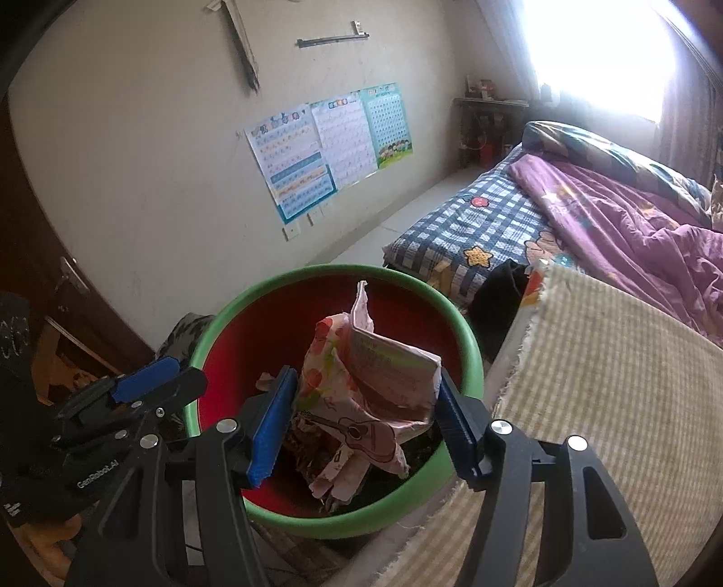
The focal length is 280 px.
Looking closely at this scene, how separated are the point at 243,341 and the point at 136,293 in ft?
3.798

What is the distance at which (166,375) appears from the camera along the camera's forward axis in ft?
0.492

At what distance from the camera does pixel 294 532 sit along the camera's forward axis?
0.117 metres

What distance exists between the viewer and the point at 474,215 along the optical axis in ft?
3.082

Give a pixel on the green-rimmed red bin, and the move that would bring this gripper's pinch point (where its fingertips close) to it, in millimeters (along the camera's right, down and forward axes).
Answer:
[470, 343], offset (72, -10, 49)

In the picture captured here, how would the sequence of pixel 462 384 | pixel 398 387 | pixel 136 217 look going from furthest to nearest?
1. pixel 136 217
2. pixel 462 384
3. pixel 398 387

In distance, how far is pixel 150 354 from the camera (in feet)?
3.423

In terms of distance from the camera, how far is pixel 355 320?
0.112 metres

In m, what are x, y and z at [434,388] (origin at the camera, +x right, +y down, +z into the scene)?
(0.025, 0.029, 0.093)

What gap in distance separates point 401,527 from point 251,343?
0.226 m

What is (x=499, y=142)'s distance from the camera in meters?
2.067

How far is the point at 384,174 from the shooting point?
1.773 meters

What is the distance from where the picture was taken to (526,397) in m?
0.193

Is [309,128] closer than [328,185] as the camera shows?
Yes

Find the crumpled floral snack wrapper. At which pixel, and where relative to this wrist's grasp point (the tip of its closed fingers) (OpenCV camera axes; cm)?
(368, 398), offset (0.1, -0.2, -2.9)

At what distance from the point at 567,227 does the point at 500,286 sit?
1.470 feet

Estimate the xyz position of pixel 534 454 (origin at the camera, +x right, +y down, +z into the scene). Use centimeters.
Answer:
(5.0, 4.3, 6.1)

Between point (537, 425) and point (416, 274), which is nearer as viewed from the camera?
point (537, 425)

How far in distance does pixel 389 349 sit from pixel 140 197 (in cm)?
127.9
